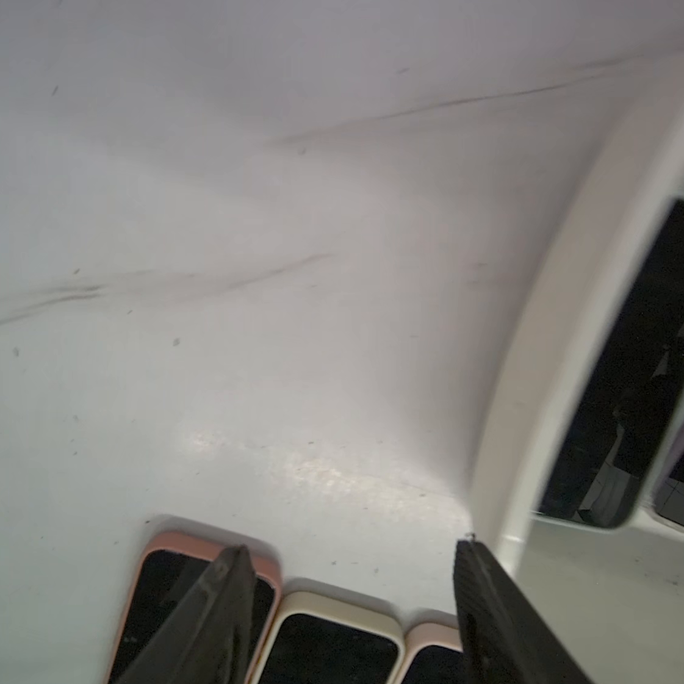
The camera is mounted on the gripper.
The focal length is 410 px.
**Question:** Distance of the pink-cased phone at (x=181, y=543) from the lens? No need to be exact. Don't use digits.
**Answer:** twenty-one centimetres

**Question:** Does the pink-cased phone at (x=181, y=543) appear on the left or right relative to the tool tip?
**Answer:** left

